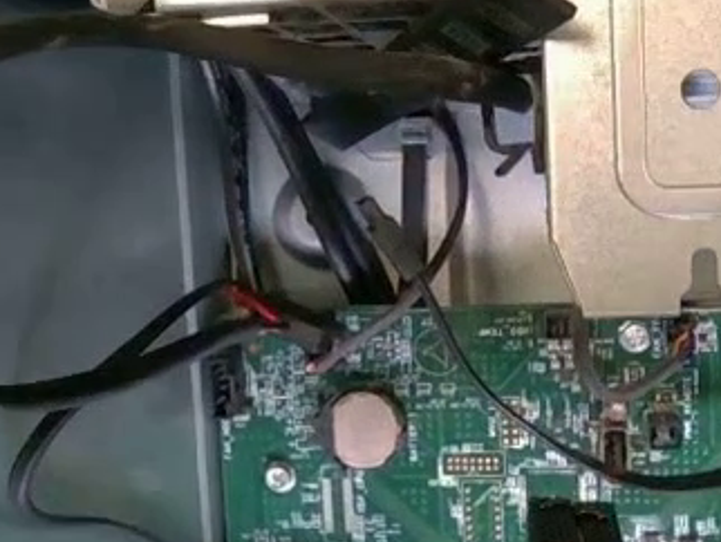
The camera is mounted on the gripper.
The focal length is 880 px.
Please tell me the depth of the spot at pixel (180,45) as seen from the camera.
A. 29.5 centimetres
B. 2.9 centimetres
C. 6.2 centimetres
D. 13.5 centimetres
D. 13.5 centimetres
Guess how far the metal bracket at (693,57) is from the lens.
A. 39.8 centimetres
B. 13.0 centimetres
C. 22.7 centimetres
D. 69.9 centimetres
B. 13.0 centimetres
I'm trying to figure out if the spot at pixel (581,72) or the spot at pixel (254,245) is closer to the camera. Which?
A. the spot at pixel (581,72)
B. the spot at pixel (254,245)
A. the spot at pixel (581,72)
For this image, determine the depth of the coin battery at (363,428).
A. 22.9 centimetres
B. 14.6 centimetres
A. 22.9 centimetres
